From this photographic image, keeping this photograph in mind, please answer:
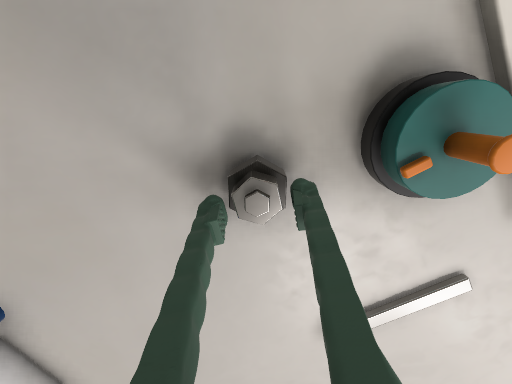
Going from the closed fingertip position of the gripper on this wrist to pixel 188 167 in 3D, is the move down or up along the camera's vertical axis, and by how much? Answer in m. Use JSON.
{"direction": "up", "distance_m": 0.029}

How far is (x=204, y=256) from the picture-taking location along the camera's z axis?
109 millimetres

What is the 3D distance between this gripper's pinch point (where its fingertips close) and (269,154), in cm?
4.3

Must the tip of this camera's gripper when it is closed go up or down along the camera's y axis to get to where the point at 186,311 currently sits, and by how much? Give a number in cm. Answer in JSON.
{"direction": "down", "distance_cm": 3.3}

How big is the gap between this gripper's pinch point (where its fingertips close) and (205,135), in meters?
0.069

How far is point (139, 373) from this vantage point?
2.35 inches

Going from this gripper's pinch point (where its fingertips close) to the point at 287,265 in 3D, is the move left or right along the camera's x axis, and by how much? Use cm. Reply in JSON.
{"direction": "right", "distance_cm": 2.9}

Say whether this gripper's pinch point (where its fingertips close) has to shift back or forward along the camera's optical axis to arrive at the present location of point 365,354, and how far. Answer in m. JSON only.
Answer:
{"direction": "back", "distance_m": 0.120}

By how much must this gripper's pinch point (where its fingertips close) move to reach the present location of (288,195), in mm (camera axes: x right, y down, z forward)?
(27, -5, 26)

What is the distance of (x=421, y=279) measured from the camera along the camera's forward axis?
0.749 ft

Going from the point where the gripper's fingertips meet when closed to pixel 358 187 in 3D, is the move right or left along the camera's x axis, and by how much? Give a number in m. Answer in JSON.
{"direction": "right", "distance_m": 0.087}

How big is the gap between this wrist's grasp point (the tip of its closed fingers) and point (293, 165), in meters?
0.046

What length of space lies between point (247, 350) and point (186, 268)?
227 mm

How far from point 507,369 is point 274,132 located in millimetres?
399

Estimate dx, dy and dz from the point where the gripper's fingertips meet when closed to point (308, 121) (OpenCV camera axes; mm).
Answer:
(39, -64, 4)

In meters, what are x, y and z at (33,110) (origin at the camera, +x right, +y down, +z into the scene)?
(-0.174, -0.064, 0.177)

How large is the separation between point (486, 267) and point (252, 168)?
25.2 centimetres

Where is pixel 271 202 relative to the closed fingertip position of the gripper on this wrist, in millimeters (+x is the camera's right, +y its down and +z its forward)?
(9, -1, -15)

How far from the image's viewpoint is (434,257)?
21.9cm

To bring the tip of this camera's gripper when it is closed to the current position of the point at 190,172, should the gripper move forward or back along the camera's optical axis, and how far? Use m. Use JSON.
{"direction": "forward", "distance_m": 0.020}
